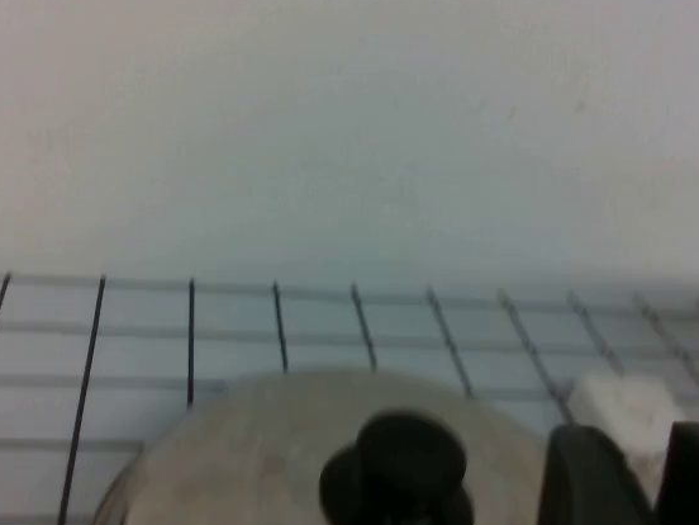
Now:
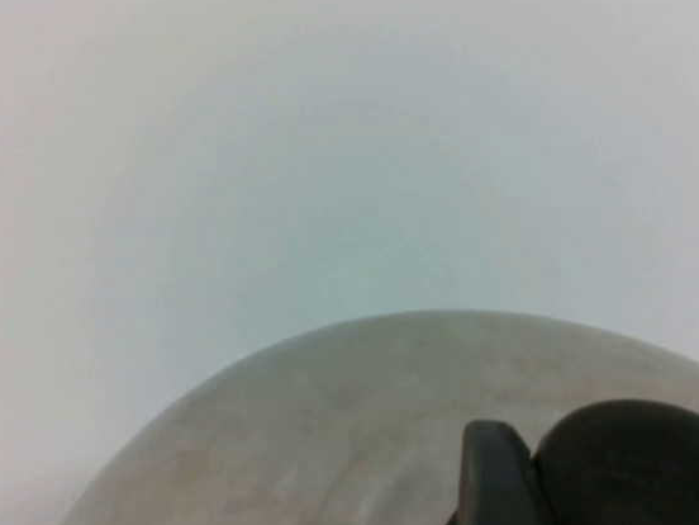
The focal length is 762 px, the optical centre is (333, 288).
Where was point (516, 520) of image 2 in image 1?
on the gripper
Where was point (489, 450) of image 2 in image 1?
on the gripper
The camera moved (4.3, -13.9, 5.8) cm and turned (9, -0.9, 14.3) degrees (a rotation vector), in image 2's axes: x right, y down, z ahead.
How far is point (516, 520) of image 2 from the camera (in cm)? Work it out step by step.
Same point in image 1: it moves with the camera, so can't triangulate
Depth by eye ~ 8.3 cm
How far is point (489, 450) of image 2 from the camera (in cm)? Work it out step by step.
Same point in image 1: it moves with the camera, so can't triangulate
Depth by eye ~ 9.9 cm
